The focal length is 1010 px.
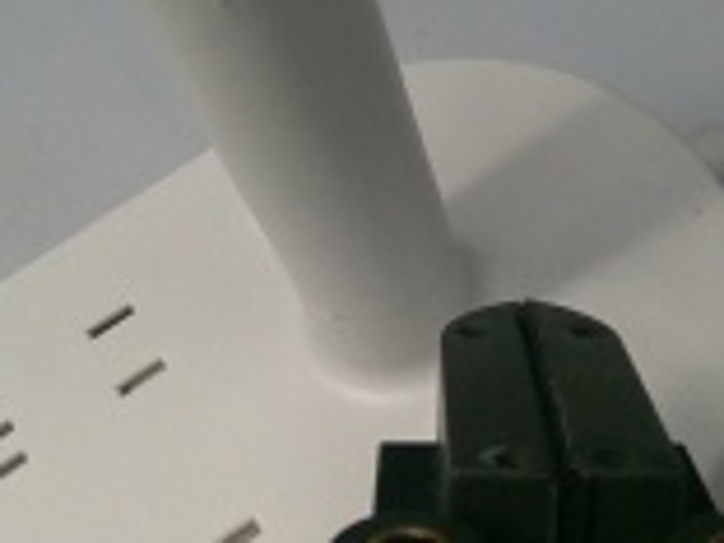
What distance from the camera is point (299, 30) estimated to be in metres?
0.093

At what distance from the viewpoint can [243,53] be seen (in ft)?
0.308

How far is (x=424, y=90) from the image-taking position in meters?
0.171

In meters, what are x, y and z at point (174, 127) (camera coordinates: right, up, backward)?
(-0.041, 0.032, -0.228)

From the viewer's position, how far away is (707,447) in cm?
12.4

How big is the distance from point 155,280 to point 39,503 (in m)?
0.039

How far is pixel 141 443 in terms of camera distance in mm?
147

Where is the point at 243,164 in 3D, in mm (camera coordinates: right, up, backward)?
(-12, 11, -109)

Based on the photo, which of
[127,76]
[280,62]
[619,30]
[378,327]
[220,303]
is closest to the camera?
[280,62]

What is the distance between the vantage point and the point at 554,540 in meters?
0.073

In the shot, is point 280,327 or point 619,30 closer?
point 280,327

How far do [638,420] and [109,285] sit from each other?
10.7 centimetres

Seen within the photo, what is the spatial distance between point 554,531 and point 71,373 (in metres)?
0.103

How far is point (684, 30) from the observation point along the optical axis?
20.6 cm

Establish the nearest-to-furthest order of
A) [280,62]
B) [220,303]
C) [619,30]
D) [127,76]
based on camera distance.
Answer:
[280,62]
[220,303]
[619,30]
[127,76]

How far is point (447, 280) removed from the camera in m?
0.133

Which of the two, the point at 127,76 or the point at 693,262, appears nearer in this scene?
the point at 693,262

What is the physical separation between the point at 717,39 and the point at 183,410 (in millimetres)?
130

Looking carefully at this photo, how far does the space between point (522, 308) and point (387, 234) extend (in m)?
0.019

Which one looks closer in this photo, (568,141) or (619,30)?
(568,141)

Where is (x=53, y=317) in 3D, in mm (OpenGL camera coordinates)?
(-49, -8, -164)

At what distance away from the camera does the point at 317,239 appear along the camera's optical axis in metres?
0.118

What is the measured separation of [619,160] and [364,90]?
0.209ft
